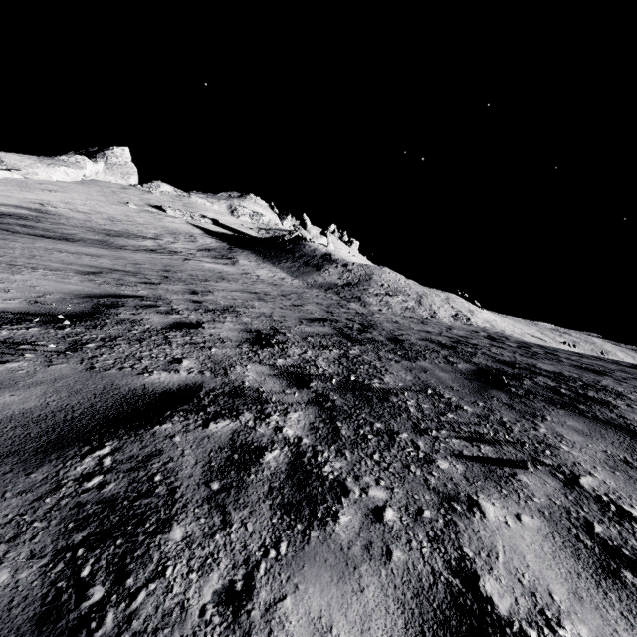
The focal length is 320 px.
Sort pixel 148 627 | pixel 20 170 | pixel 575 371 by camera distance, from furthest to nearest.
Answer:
pixel 20 170 > pixel 575 371 > pixel 148 627

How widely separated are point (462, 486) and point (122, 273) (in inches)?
356

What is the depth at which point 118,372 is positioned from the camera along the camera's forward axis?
2.42 m

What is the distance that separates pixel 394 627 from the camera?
0.99m

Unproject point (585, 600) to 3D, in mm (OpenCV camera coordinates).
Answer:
(1009, 1066, 1203)

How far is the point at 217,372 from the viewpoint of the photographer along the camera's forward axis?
9.30 feet

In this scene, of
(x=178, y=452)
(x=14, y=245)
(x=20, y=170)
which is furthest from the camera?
(x=20, y=170)

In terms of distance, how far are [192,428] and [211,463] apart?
0.35m

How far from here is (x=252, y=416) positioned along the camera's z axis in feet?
7.13

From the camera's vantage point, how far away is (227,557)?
3.67 ft

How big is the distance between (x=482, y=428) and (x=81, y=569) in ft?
8.51

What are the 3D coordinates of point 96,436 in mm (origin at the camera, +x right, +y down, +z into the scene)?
(-1143, 606, 1637)

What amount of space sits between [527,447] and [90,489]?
2.67 meters

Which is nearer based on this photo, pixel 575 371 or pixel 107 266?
pixel 575 371

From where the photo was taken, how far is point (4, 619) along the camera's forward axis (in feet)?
2.75

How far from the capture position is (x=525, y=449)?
7.50 feet

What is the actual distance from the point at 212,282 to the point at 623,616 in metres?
11.2

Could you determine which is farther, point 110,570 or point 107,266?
point 107,266

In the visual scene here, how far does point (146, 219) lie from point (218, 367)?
31.2m

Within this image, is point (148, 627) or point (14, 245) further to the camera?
point (14, 245)

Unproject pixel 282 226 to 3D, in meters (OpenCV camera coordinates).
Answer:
(-6.00, -15.20, 52.59)

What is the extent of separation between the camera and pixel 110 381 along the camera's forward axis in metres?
2.25

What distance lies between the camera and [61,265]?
707 cm
